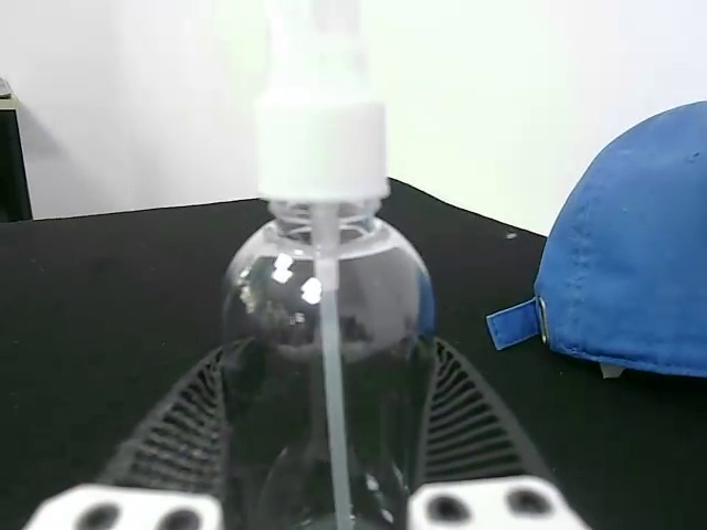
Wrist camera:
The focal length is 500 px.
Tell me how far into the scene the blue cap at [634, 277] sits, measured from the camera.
21.9 centimetres
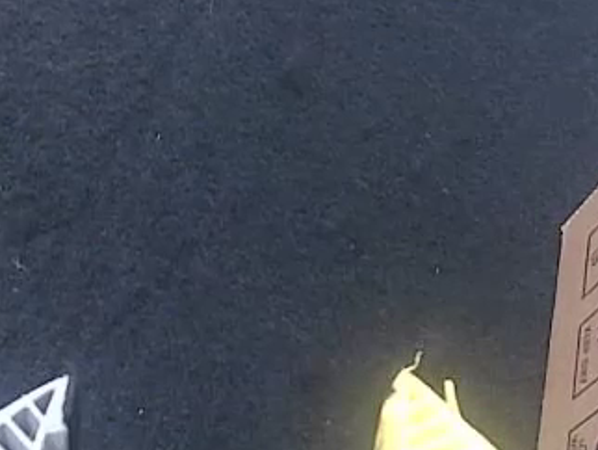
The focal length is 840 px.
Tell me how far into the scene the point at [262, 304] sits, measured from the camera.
21.5 centimetres
